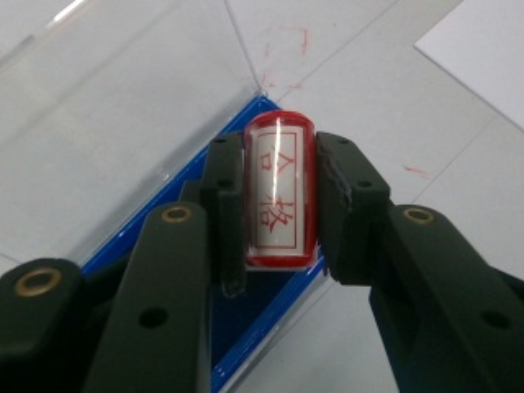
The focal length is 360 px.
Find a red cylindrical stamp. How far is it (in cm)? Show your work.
Location: (279, 133)
Opposite edges: (280, 112), (280, 267)
Size in pixels = 267 − 112 = 155 px
Real size ≈ 4.7 cm
Depth = focal length × real size ÷ size in pixels = 360 × 4.7 ÷ 155 = 10.9 cm
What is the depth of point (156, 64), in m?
0.22
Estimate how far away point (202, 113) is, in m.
0.20
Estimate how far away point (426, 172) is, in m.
0.19
